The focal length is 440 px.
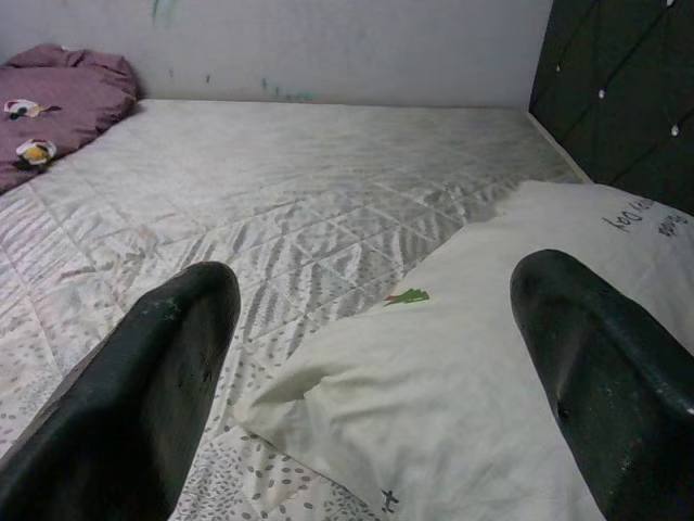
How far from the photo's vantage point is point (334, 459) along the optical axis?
1.303 feet

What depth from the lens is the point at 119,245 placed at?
0.74m

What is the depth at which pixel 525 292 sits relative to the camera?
9.7cm

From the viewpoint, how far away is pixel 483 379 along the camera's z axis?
1.116 ft

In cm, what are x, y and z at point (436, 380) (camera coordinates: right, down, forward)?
(6.8, 9.4, 35.0)

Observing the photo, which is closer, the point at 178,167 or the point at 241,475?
the point at 241,475

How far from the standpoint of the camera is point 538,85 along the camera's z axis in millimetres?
1240

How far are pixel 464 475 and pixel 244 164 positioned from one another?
2.772 feet

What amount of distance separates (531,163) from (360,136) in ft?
1.39

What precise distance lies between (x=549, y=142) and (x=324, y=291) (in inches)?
31.17

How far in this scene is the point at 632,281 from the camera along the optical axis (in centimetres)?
41.3

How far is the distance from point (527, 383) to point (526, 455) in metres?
0.05

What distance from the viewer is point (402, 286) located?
1.563ft

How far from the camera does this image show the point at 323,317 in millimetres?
604

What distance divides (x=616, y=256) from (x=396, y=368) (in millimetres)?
257

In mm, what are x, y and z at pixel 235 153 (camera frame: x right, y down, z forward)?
(-271, -255, 1052)

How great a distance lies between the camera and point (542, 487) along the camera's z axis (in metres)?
0.29

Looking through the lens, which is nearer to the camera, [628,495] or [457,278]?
[628,495]

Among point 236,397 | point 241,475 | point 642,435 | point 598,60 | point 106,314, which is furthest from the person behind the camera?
point 598,60

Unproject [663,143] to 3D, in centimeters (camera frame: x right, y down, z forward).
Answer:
(51.7, -19.3, 72.6)

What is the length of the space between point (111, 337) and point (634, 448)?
0.08 metres

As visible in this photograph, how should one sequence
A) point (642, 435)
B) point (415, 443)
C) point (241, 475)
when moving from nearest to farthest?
1. point (642, 435)
2. point (415, 443)
3. point (241, 475)

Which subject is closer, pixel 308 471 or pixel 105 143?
pixel 308 471
